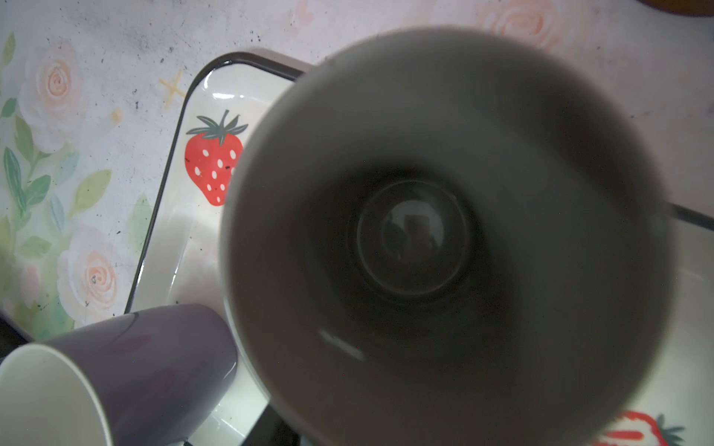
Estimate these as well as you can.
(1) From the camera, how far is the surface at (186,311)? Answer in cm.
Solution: 18.0cm.
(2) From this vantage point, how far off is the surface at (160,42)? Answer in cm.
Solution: 20.3cm.
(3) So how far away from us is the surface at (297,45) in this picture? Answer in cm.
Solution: 17.4cm.
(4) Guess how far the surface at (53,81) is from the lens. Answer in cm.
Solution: 23.5cm.
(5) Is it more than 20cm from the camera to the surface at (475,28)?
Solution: No.
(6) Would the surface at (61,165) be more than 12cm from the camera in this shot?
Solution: Yes.
